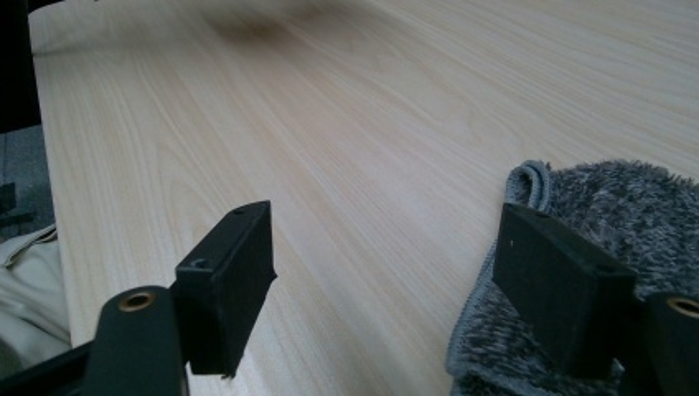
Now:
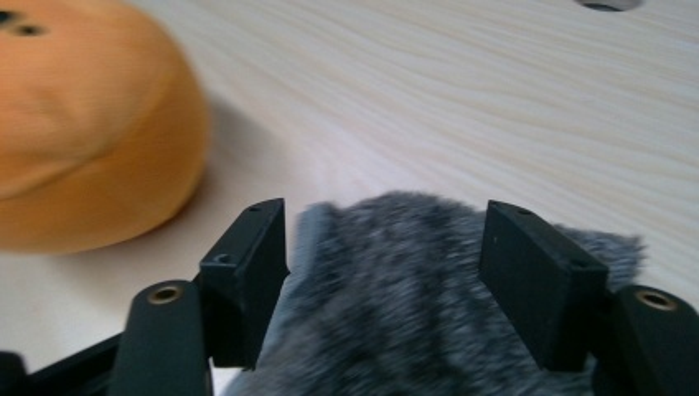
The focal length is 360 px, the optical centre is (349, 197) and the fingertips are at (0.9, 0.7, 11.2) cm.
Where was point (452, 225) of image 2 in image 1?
[684, 197]
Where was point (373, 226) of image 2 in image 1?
[601, 188]
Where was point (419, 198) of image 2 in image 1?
[647, 167]
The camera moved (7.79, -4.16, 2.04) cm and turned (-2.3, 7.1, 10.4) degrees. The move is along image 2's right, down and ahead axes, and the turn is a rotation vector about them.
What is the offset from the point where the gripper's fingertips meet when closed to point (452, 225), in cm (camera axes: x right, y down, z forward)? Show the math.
Same point in image 1: (684, 197)
Lens distortion: small
Corrected for the turn = (684, 197) rotated by (2.3, -7.1, -10.4) degrees = (604, 132)
Disparity in x = 604 - 452 = 152 px
Pixels from centre = 604 - 349 = 255 px
Depth = (focal length · move right - pixels from centre · move ahead) / disparity = (360 · 7.79 - 255 · 2.04) / 152 = (2804.4 - 520.2) / 152 = 2284.2 / 152 = 15.0 cm
Right of the camera = (x - centre x) · depth / focal length = (452 - 349) · 15.0 / 360 = 4.3 cm
Down from the camera = (y - centre y) · depth / focal length = (225 - 197) · 15.0 / 360 = 1.2 cm
From the fingertips = (right, down, depth) - fingertips = (4.3, 1.2, 15.0) - (0.9, 0.7, 11.2) = (3.4, 0.5, 3.8) cm
Is that point where the fingertips would close? no
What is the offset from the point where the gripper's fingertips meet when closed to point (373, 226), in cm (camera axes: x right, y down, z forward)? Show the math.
Same point in image 1: (601, 188)
Lens distortion: small
Corrected for the turn = (601, 188) rotated by (2.3, -7.1, -10.4) degrees = (534, 136)
Disparity in x = 534 - 373 = 161 px
Pixels from centre = 534 - 349 = 185 px
Depth = (focal length · move right - pixels from centre · move ahead) / disparity = (360 · 7.79 - 185 · 2.04) / 161 = (2804.4 - 377.4) / 161 = 2427 / 161 = 15.1 cm
Right of the camera = (x - centre x) · depth / focal length = (373 - 349) · 15.1 / 360 = 1.0 cm
Down from the camera = (y - centre y) · depth / focal length = (226 - 197) · 15.1 / 360 = 1.2 cm
From the fingertips = (right, down, depth) - fingertips = (1.0, 1.2, 15.1) - (0.9, 0.7, 11.2) = (0.1, 0.5, 3.9) cm
Is that point where the fingertips would close? no
